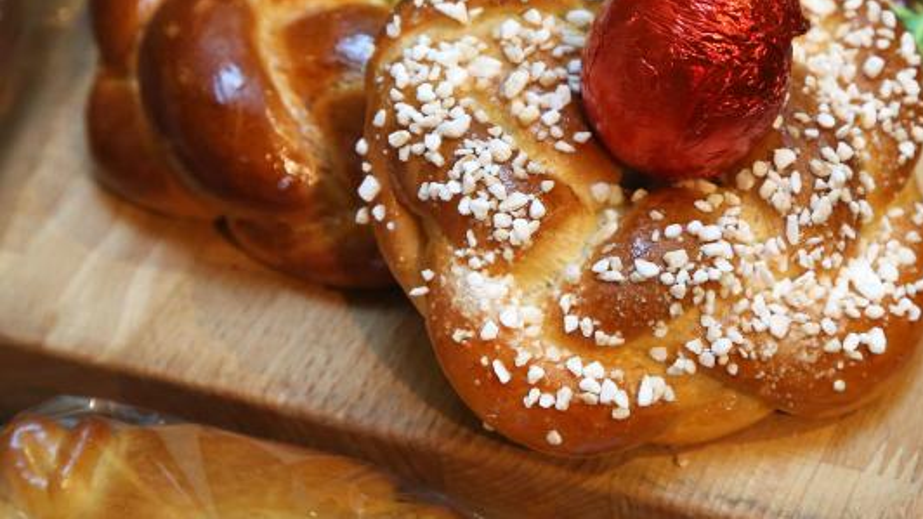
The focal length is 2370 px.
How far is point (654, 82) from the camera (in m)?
0.54
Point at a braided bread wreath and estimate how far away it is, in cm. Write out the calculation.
Position in the image: (667, 256)
Opposite edges: (380, 47), (911, 344)
Apparent size = √((911 - 380)² + (344 - 47)²) = 608 px
Real size ≈ 14.3 cm
Depth = focal length · real size / apparent size = 2370 · 14.3 / 608 = 55.7 cm
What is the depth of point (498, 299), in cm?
54.8
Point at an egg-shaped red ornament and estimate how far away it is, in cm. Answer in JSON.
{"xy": [691, 61], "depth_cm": 53.3}
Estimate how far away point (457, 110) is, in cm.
56.1
